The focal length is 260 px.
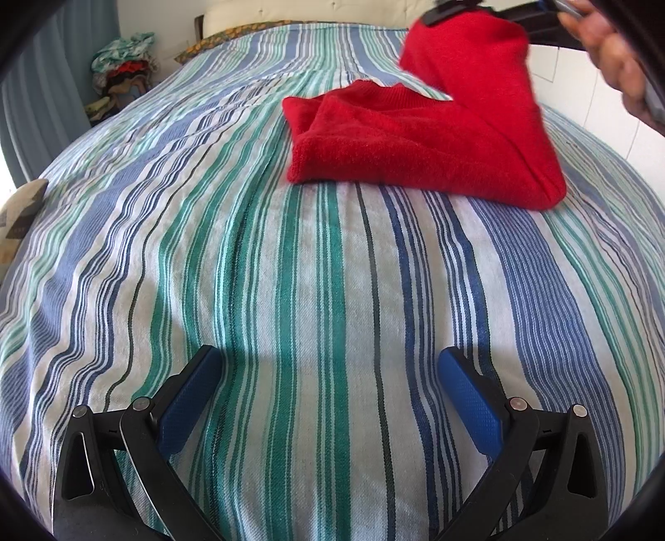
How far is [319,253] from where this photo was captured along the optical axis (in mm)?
118

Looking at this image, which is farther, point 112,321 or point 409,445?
point 112,321

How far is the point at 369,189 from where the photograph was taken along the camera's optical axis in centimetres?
14.6

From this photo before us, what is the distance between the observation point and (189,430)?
0.219 ft

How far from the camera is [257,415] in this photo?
0.267 ft

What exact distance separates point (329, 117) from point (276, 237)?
0.126 meters

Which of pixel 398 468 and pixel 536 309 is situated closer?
pixel 398 468

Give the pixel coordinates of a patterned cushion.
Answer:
[20,220]

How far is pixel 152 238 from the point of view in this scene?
12.9 centimetres

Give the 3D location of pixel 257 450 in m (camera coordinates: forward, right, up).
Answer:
(0.074, -0.025, -0.062)

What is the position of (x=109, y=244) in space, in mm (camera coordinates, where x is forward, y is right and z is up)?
(129, -150, 21)

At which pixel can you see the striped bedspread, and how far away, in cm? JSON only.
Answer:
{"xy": [290, 291], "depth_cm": 10.7}

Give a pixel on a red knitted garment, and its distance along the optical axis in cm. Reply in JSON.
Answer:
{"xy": [420, 150], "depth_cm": 13.3}

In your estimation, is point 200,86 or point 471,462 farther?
point 200,86

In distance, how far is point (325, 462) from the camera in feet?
0.230

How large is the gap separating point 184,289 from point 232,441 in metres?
0.071

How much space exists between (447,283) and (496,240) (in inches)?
1.97

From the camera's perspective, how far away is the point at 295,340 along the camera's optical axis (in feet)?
0.310

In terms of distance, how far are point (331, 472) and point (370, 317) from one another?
6.1cm

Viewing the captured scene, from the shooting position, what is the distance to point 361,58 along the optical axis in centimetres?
78.0
